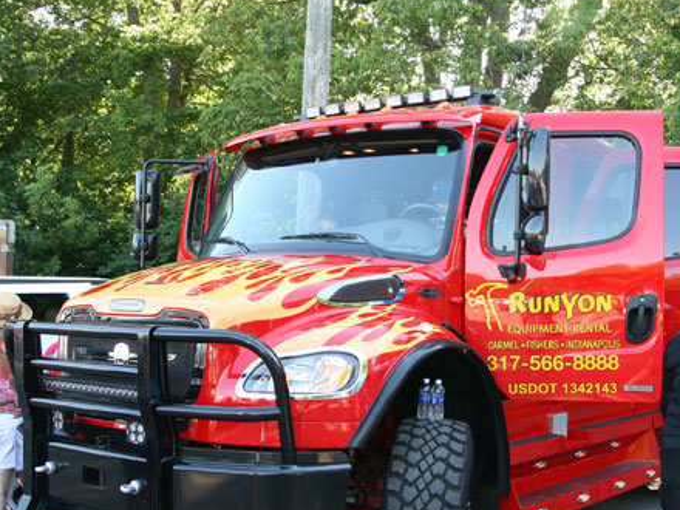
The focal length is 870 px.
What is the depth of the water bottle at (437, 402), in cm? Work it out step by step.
Edge pixels: (438, 378), (438, 420)
Physical size ≈ 20.6 cm
Size in the image = 420 - 378 = 42 px
Distance = focal length · physical size / size in the image = 870 · 20.6 / 42 = 426.7 cm
